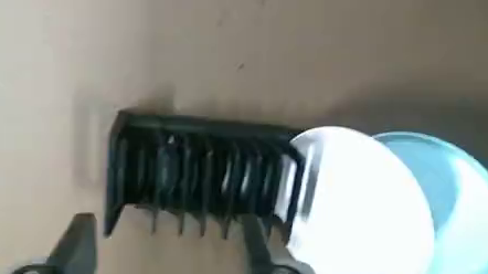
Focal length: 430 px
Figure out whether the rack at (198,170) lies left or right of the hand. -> Going by the photo, right.
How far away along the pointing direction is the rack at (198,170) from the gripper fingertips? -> I'd say 32.0 centimeters.
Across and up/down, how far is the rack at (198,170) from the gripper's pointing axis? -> The in-plane displacement from the gripper axis to the rack at (198,170) amounts to 1.4 centimeters right and 8.4 centimeters down.
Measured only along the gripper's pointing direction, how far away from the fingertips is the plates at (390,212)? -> Around 27.7 centimeters forward.
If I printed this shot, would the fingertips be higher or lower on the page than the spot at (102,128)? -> The fingertips are lower in the shot.
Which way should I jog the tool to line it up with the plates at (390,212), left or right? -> The plates at (390,212)? right.
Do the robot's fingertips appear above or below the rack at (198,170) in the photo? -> The robot's fingertips appear below the rack at (198,170) in the photo.
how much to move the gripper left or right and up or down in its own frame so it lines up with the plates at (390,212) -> The gripper should go 21.4 centimeters right and 11.5 centimeters down.
